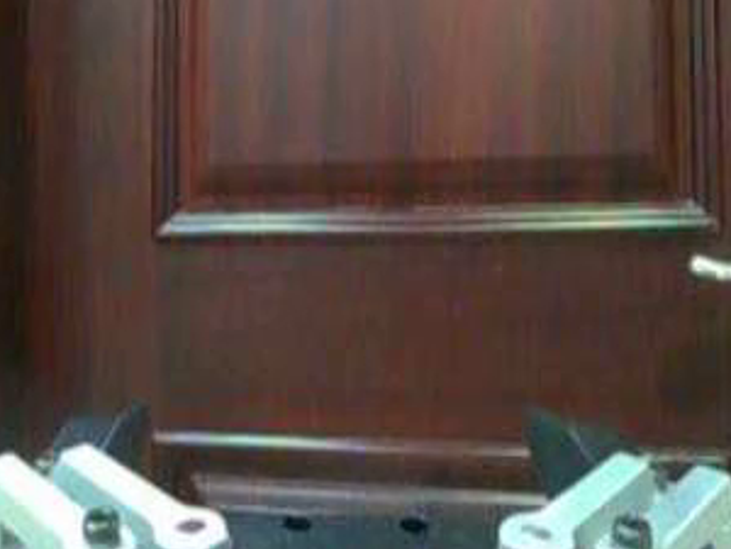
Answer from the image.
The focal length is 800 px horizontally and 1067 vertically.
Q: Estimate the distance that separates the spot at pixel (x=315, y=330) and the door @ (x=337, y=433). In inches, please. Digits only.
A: 2.5
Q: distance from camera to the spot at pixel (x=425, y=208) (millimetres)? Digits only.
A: 645
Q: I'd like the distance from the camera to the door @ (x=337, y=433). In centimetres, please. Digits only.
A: 65.8
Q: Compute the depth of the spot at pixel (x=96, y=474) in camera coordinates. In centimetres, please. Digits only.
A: 14.6
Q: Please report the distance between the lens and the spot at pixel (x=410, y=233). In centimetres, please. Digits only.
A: 64.6
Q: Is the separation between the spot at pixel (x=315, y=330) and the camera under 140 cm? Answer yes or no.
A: Yes.
